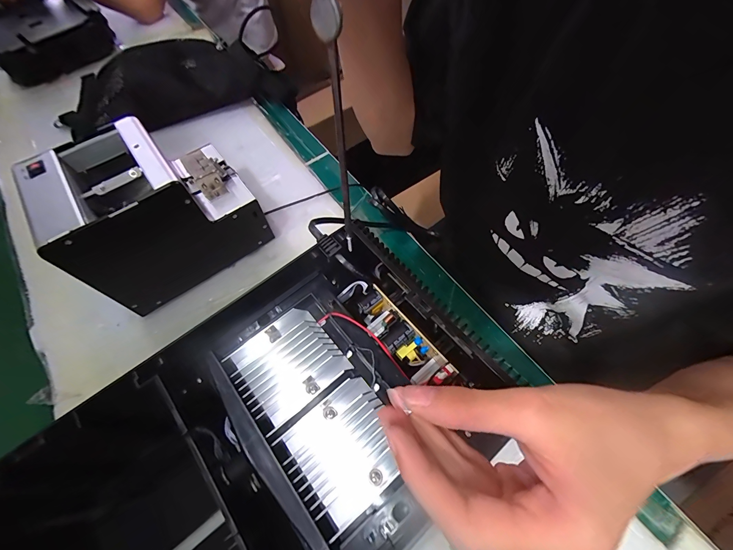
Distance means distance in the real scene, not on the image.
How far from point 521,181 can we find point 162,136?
56.1 centimetres

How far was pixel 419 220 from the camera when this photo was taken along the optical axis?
89.4 cm

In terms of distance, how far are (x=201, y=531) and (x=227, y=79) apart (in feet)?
2.010

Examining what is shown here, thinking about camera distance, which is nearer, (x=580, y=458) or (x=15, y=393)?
(x=580, y=458)

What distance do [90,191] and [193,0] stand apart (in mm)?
889

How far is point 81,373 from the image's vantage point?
1.183 feet

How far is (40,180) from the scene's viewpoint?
31.3 cm

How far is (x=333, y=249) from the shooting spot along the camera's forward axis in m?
0.266

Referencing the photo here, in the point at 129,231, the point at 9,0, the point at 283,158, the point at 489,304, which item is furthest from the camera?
the point at 9,0

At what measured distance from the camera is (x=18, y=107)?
608mm

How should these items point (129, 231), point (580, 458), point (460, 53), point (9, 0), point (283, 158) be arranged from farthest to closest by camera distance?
point (9, 0) → point (283, 158) → point (129, 231) → point (460, 53) → point (580, 458)

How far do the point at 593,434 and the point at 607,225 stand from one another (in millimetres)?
168

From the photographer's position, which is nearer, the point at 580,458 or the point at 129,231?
the point at 580,458

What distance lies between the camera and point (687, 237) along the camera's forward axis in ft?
0.651

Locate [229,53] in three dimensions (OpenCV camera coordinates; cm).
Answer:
(-21.9, -35.4, 52.1)

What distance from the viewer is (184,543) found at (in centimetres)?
28.1

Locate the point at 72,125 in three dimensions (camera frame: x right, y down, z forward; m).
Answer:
(-0.469, -0.238, 0.519)

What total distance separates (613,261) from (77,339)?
21.46 inches

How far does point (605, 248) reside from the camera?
0.824 feet

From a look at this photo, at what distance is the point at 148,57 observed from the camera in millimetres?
468

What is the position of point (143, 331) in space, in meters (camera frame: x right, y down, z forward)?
(-0.262, 0.066, 0.383)

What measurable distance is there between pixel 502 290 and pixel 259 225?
294 mm

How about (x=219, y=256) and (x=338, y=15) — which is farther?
(x=219, y=256)
